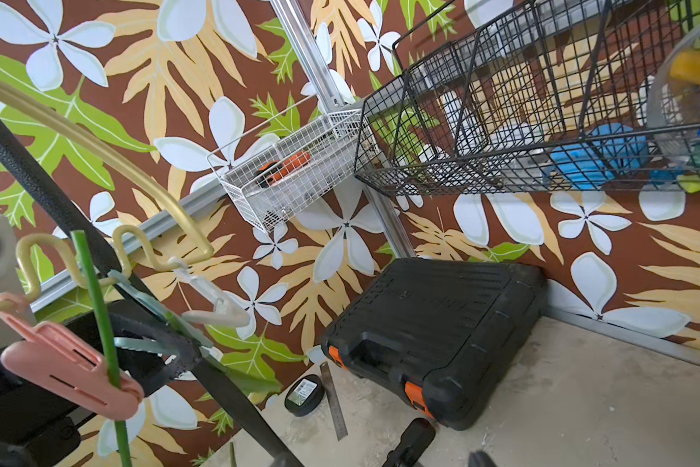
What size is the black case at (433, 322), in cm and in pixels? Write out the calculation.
Real span ≈ 26.5 cm
Edges: (393, 391), (468, 262)
Span in the image = √((468 - 393)² + (391 - 262)²) = 149 px
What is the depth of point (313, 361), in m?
0.842
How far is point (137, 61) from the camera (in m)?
0.575
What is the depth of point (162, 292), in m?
0.647
